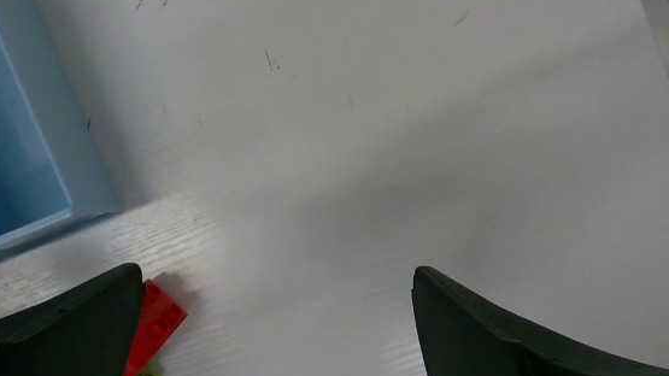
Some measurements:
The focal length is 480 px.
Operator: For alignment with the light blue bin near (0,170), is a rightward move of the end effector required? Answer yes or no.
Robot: no
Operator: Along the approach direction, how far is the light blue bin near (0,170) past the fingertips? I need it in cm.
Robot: 12 cm
